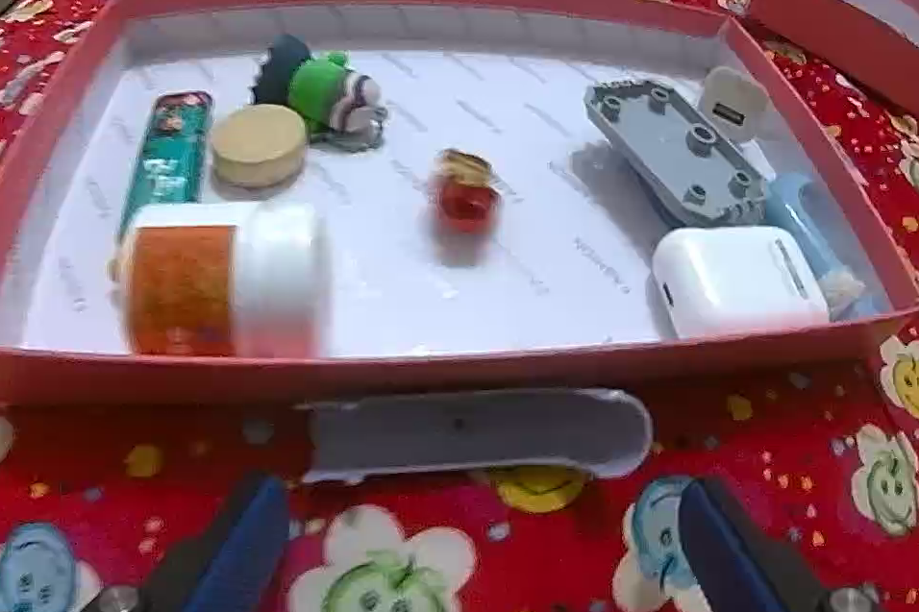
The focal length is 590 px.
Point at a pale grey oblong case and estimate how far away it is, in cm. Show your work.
Pixel: (477, 435)
Edges: (311, 437), (652, 431)
Size in pixels = √((652 − 311)² + (437 − 431)²) = 341 px
Actual size ≈ 7.8 cm
Depth = focal length × actual size ÷ size in pixels = 590 × 7.8 ÷ 341 = 13.5 cm
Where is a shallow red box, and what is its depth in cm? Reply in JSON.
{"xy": [409, 373], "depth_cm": 11.8}
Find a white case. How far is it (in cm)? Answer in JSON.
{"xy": [736, 281], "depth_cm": 15.7}
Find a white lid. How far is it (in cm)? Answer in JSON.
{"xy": [285, 281], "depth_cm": 11.2}
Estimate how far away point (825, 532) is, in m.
0.142
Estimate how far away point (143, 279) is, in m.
0.105
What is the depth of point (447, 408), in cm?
13.7
